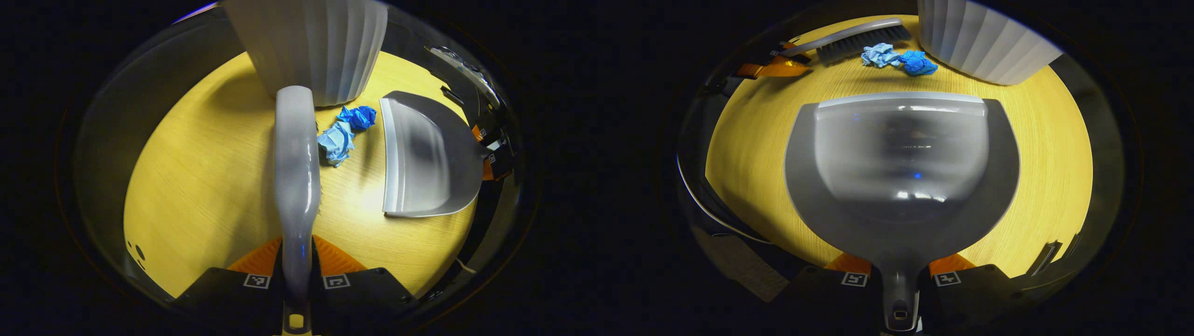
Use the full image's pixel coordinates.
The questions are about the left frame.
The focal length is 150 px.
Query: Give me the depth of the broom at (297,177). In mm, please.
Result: Close to 95mm.
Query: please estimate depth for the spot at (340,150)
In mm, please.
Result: Roughly 167mm.
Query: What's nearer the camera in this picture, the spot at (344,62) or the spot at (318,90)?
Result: The spot at (344,62) is the nearer one.
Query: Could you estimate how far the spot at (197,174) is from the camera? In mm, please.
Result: 193mm, roughly.
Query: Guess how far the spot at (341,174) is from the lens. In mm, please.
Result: It's about 178mm away.
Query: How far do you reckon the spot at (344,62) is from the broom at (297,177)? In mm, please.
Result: About 152mm, straight-line.
